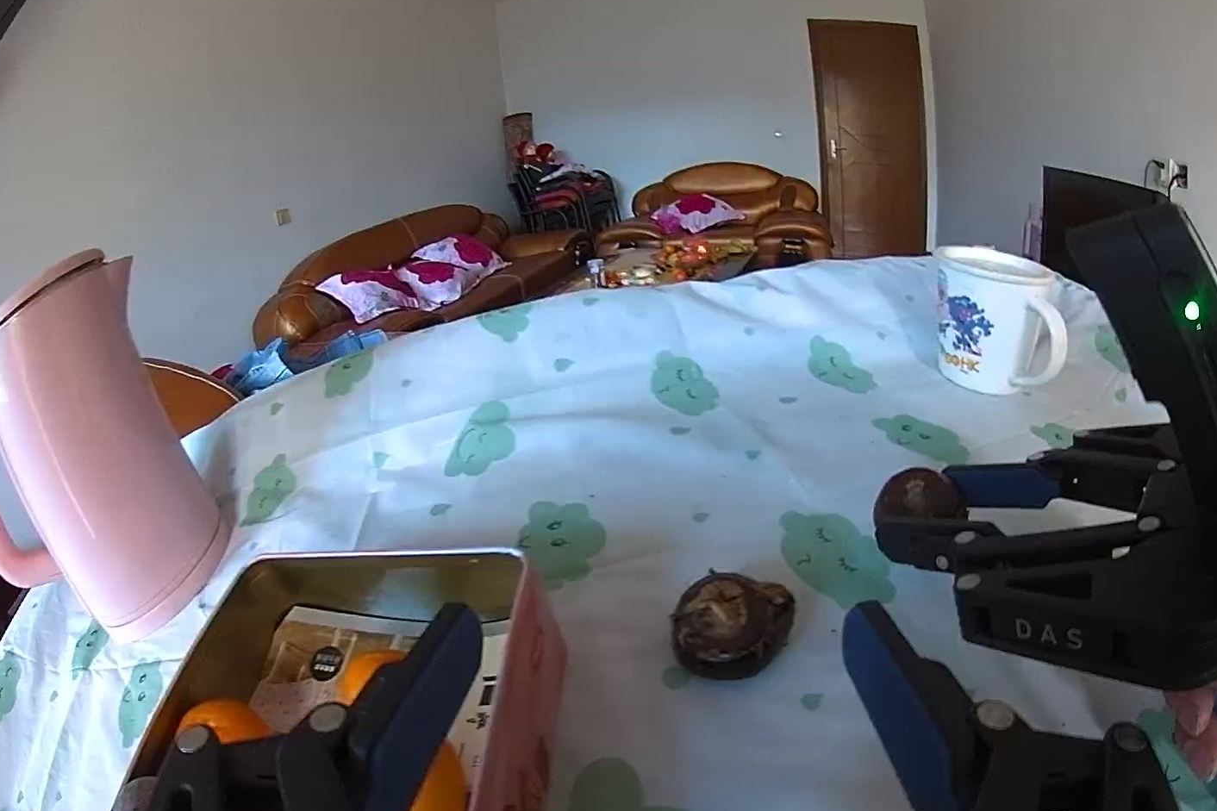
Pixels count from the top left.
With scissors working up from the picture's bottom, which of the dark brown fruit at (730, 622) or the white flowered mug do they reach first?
the dark brown fruit
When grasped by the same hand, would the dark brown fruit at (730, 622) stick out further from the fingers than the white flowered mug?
no
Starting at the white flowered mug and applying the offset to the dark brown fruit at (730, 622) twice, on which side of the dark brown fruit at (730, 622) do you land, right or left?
left
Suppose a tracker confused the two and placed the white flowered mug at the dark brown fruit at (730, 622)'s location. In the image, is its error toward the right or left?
left
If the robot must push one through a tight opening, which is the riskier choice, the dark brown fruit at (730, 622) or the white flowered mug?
the white flowered mug
